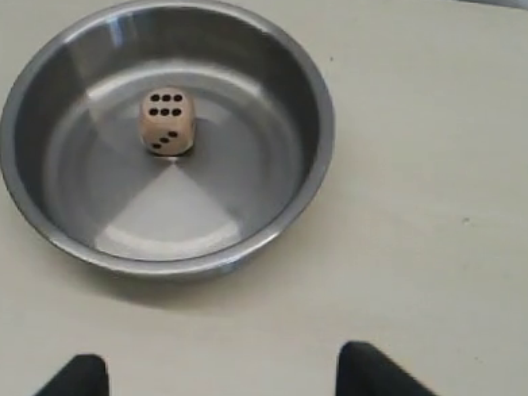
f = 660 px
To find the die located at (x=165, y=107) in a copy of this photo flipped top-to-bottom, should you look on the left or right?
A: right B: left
B
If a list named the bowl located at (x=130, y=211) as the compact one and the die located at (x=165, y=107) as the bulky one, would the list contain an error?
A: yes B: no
A
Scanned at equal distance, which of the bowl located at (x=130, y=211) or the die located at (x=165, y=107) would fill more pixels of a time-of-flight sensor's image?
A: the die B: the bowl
B
